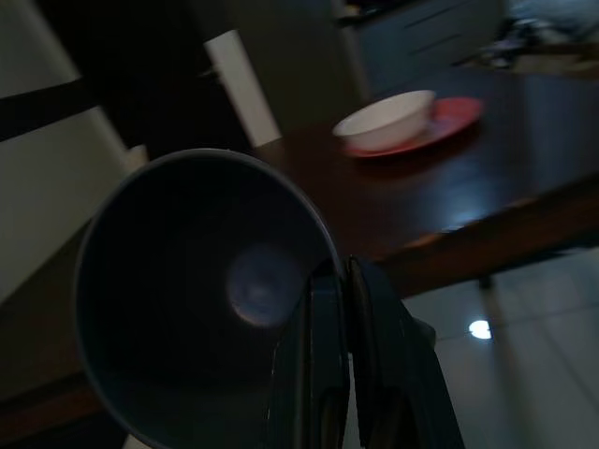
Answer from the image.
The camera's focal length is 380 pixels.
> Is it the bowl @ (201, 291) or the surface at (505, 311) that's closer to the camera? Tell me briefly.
The bowl @ (201, 291).
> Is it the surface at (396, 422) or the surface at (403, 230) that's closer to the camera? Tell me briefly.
The surface at (396, 422).
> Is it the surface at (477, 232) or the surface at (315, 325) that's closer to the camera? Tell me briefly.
The surface at (315, 325).
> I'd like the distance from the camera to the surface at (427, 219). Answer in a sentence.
It's 15.3 inches away.
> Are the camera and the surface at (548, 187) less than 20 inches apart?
yes
